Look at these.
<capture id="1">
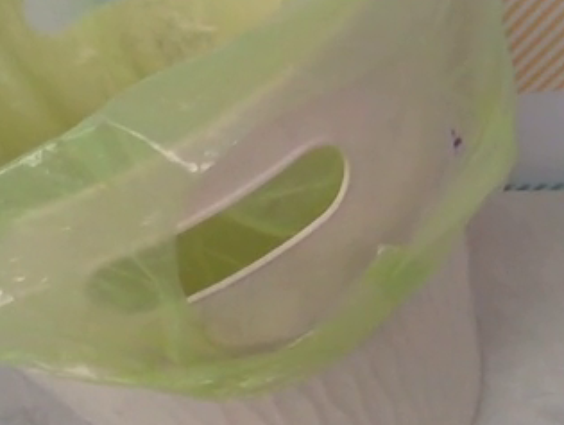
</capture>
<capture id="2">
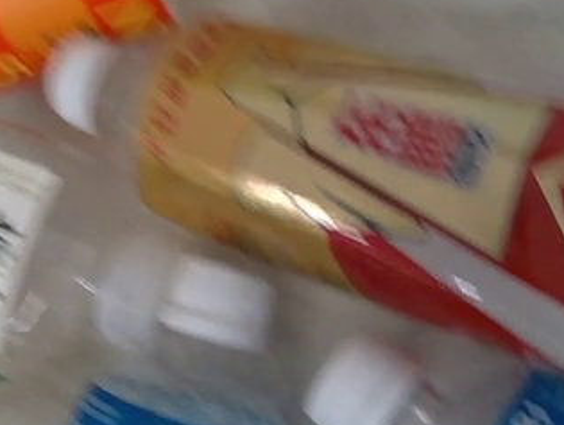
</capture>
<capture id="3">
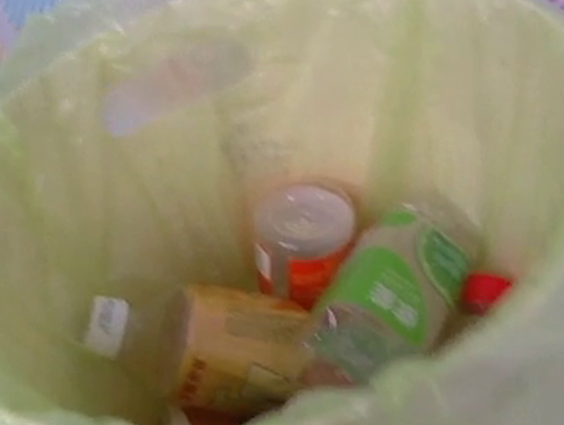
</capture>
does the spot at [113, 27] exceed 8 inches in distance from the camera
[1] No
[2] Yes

[2] Yes

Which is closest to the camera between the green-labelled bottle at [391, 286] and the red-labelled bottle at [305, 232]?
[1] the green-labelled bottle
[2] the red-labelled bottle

[1] the green-labelled bottle

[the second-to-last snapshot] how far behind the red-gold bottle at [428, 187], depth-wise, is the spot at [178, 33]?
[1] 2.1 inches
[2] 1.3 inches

[2] 1.3 inches

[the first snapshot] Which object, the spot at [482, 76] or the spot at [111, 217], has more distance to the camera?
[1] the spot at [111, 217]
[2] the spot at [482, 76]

[2] the spot at [482, 76]

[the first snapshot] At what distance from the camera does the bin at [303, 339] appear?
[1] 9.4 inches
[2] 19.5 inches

[1] 9.4 inches

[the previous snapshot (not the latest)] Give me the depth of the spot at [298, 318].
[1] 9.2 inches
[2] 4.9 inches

[1] 9.2 inches

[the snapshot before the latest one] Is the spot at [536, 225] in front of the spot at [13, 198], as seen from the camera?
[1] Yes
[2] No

[1] Yes

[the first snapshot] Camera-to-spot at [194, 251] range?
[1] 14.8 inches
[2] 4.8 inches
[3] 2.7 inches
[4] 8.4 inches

[4] 8.4 inches

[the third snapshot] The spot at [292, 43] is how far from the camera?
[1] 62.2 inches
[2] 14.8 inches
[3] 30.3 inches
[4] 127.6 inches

[2] 14.8 inches

